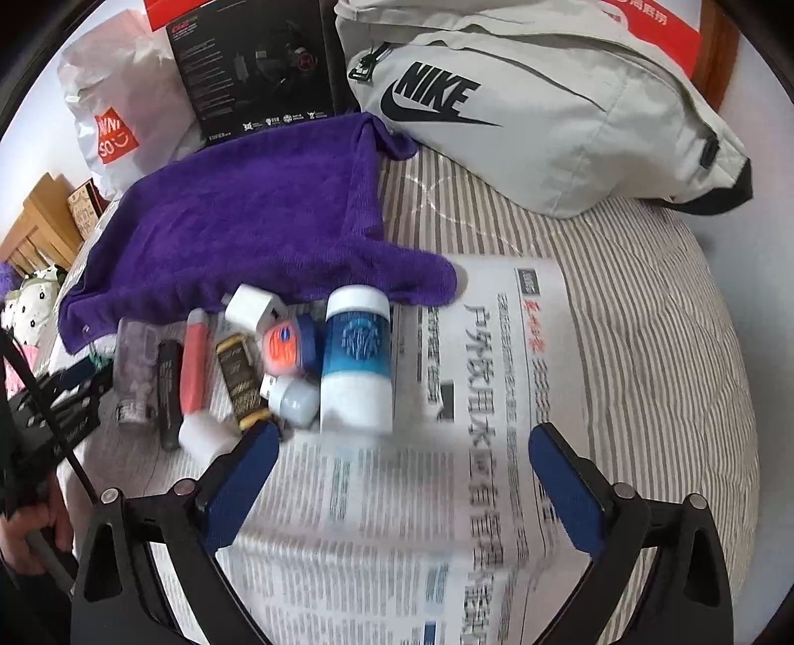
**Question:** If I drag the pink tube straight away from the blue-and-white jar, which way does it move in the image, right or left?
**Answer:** left

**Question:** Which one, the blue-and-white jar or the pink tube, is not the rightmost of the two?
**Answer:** the pink tube

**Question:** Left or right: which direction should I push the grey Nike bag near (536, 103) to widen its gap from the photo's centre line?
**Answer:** right

